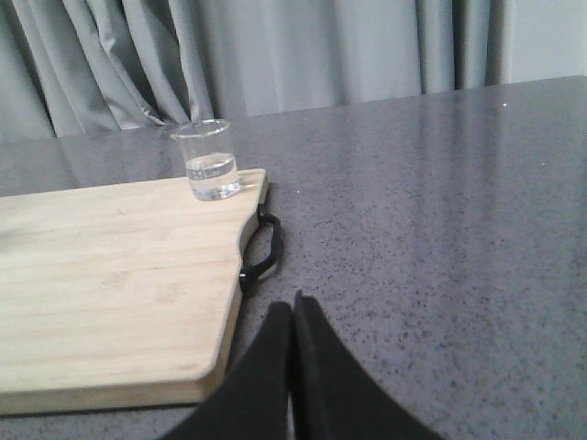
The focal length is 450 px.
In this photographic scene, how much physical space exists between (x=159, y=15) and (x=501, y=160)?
0.548m

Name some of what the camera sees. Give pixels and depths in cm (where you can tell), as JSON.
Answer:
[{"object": "black handle", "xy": [260, 252], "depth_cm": 34.1}, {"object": "beaker", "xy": [209, 160]}]

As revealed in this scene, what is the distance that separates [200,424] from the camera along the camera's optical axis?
6.4 centimetres

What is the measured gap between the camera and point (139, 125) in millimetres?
778

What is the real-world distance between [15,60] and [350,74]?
553 millimetres

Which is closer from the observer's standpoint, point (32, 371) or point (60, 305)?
point (32, 371)

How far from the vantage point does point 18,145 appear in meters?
0.770

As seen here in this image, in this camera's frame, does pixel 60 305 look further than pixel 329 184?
No

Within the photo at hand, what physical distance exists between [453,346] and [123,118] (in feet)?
2.315

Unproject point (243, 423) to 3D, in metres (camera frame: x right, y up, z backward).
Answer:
(-0.008, -0.030, -0.064)

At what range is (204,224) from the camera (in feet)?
1.167

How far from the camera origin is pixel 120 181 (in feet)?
1.747

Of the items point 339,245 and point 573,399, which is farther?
point 339,245

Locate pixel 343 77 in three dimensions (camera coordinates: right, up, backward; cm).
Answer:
(7.7, 21.7, -73.7)

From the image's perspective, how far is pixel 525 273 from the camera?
0.275 m

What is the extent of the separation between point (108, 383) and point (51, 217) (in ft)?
0.820

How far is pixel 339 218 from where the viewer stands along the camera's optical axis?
0.373 meters

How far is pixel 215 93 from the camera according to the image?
0.763 metres
